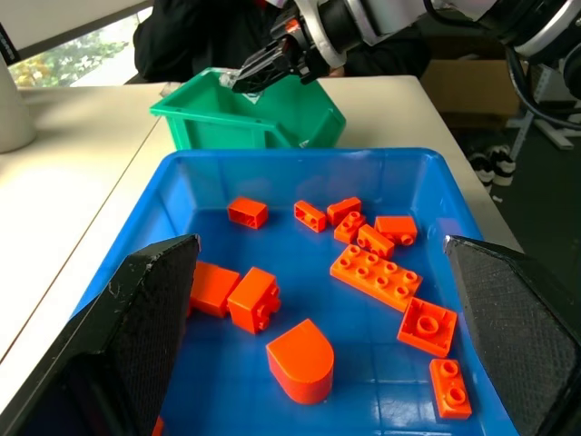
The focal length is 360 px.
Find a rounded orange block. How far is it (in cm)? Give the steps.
Position in the image: (301, 356)
Edges: (285, 334), (325, 396)
Size in pixels = sqrt((325 - 285)^2 + (396 - 334)^2) = 74 px
Physical size: about 4.1 cm
Depth = focal length * physical size / size in pixels = 360 * 4.1 / 74 = 19.9 cm
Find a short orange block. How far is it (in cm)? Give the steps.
Position in the image: (448, 385)
Edges: (435, 392), (465, 386)
Size in pixels = sqrt((465 - 435)^2 + (392 - 386)^2) = 31 px
Physical size: about 1.7 cm
Depth = focal length * physical size / size in pixels = 360 * 1.7 / 31 = 19.7 cm
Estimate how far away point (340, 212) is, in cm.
30.6
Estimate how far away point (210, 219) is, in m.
0.33
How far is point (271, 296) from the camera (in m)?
0.24
